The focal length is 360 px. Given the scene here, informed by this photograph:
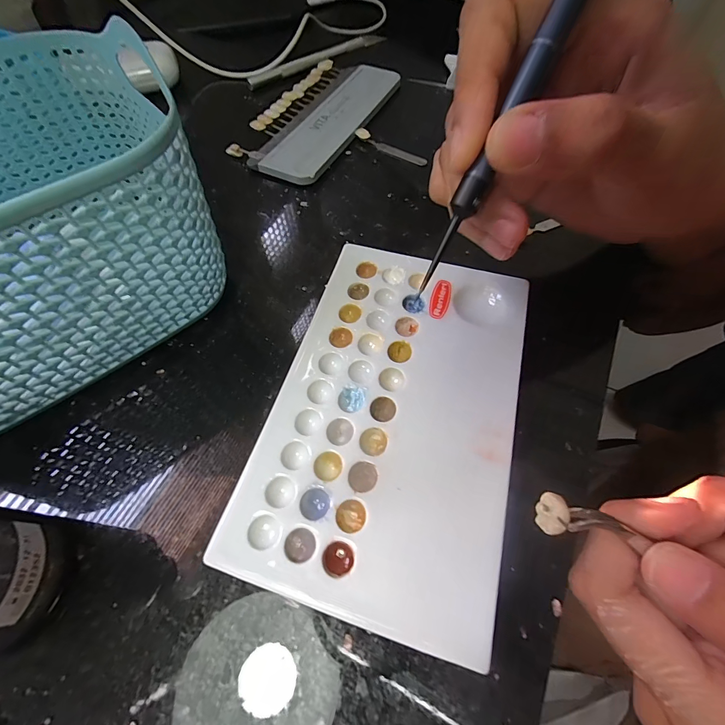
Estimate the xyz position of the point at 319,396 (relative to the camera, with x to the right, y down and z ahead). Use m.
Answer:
(-0.018, 0.014, 0.148)

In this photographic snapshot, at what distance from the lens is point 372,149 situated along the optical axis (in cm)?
25.1

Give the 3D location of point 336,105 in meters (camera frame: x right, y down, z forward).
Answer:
(-0.019, -0.192, 0.270)

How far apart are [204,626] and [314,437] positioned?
70 mm

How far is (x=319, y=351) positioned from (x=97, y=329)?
0.085 metres

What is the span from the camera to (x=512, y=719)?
0.107 m

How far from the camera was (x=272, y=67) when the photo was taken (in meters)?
0.298

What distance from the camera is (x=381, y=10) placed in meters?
0.432

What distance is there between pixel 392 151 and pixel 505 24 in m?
0.158

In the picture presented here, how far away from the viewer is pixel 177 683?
0.112m

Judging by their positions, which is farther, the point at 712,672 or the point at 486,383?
the point at 486,383

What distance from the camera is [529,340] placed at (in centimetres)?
24.0

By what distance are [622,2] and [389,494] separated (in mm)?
160

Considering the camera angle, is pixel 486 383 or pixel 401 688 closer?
pixel 401 688

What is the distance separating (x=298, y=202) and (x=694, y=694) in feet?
0.846

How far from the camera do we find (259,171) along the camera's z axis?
0.237 m

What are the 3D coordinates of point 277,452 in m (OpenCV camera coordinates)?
(-0.032, 0.034, 0.138)

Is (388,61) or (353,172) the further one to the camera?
(388,61)

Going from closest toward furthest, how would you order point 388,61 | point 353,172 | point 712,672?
point 712,672
point 353,172
point 388,61

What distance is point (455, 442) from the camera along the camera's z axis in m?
0.138

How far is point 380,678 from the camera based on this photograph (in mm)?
112

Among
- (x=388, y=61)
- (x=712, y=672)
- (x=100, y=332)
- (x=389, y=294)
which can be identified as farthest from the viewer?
(x=388, y=61)
